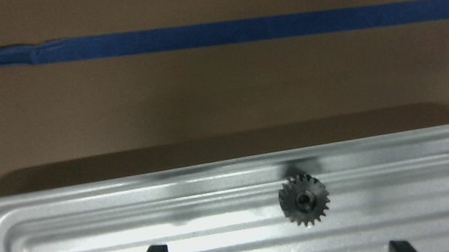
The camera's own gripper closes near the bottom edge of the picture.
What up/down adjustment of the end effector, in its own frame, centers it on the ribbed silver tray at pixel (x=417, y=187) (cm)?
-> Up by 2.6 cm.
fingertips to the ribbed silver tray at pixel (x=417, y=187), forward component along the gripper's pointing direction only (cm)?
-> 1.1 cm.
